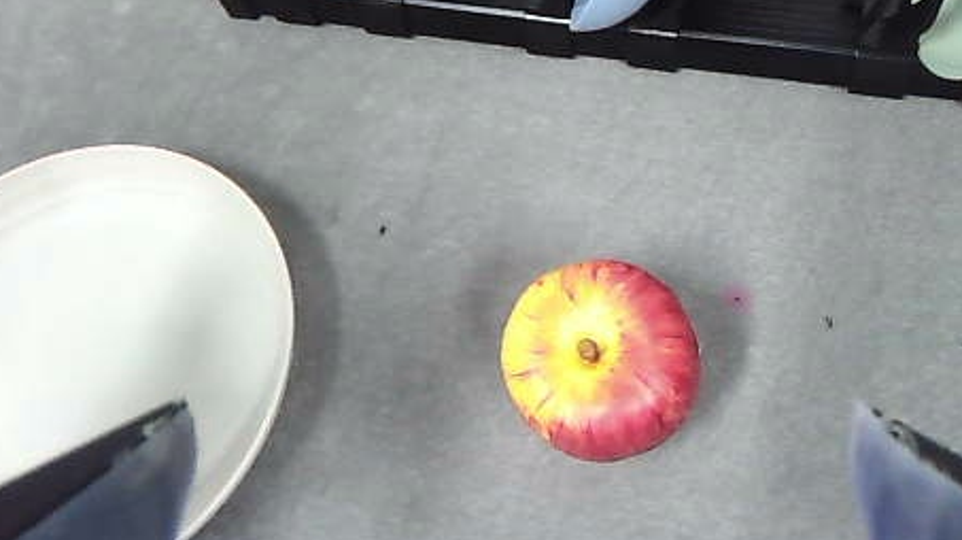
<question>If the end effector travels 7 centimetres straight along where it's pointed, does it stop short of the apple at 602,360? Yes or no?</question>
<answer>yes</answer>
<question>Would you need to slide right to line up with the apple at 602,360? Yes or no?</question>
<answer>yes</answer>
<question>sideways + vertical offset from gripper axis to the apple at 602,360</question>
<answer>right: 2.0 centimetres, then down: 8.4 centimetres</answer>
